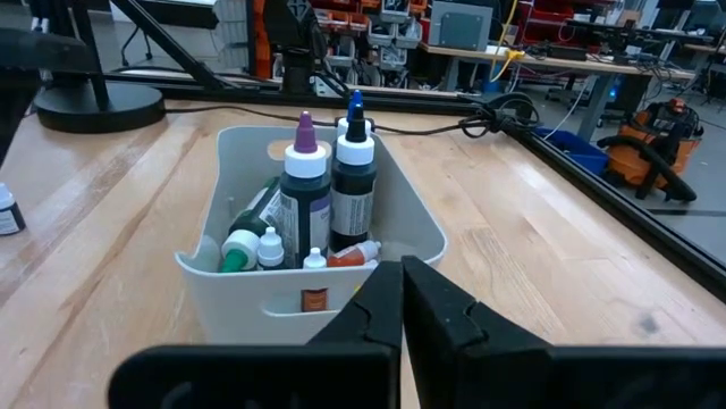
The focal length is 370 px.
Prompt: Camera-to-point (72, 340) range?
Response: about 0.22m

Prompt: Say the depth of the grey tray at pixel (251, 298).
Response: about 0.17m

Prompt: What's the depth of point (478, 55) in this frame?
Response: about 2.04m

